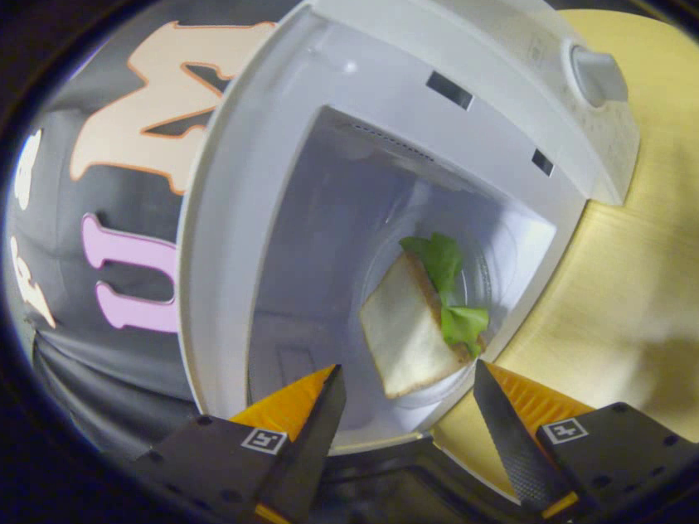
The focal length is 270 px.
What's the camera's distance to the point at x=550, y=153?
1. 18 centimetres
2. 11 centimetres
2

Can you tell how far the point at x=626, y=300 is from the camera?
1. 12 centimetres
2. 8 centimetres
1

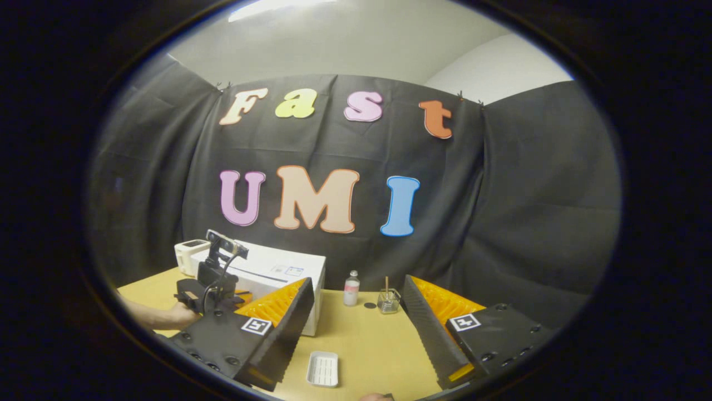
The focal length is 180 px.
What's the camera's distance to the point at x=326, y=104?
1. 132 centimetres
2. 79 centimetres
2

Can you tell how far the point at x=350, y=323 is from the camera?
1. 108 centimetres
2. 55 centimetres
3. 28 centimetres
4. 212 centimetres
2

